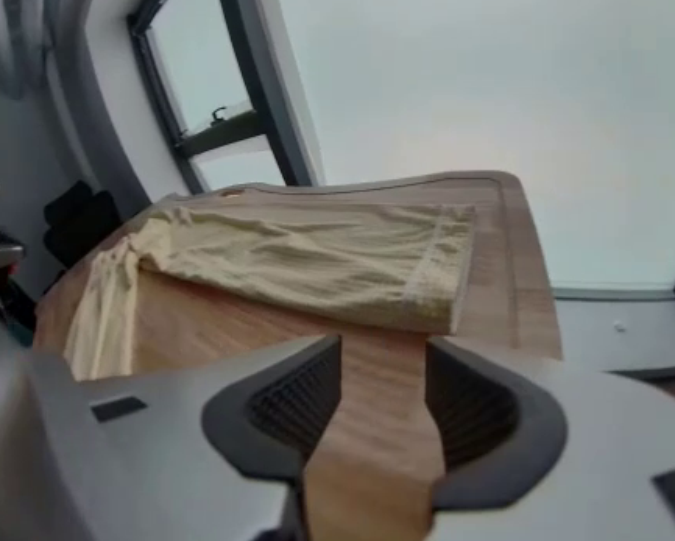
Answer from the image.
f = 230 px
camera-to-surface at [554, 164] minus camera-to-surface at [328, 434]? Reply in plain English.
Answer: Compared with the surface at [328, 434], the surface at [554, 164] is farther from the lens by 301mm.
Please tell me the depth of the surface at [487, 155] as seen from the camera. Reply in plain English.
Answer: The distance between the lens and the surface at [487, 155] is 543mm.
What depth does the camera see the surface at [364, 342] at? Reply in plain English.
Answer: From the lens, the surface at [364, 342] is about 190mm away.
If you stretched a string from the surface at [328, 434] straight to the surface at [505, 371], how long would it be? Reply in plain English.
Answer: The vector from the surface at [328, 434] to the surface at [505, 371] has a length of 126mm.
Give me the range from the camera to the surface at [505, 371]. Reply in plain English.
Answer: The surface at [505, 371] has a depth from the camera of 66mm.
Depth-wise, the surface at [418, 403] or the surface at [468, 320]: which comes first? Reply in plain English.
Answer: For the surface at [418, 403] versus the surface at [468, 320], closer to the camera is the surface at [418, 403].
